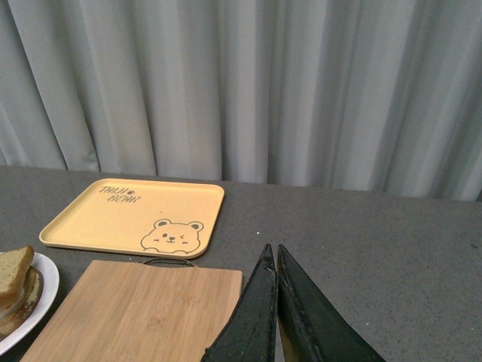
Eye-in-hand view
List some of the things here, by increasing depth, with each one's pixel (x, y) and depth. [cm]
1. sandwich: [21, 284], 37.7 cm
2. wooden cutting board: [116, 311], 38.7 cm
3. white plate: [50, 272], 43.1 cm
4. yellow tray: [154, 218], 58.6 cm
5. gray curtain: [374, 95], 58.7 cm

